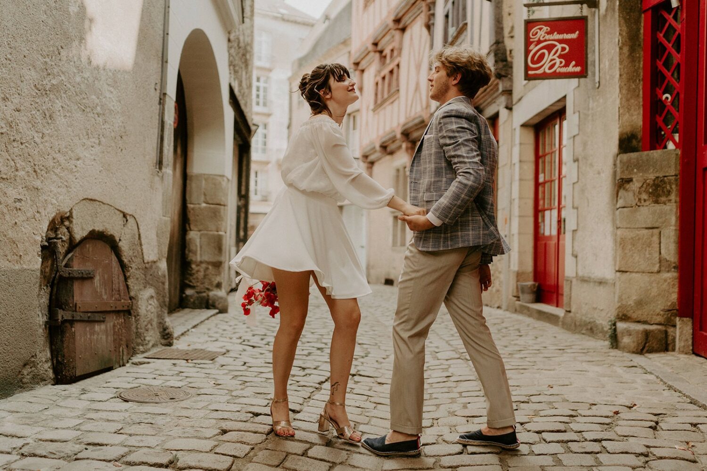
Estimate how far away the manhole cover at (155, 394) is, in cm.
359.6
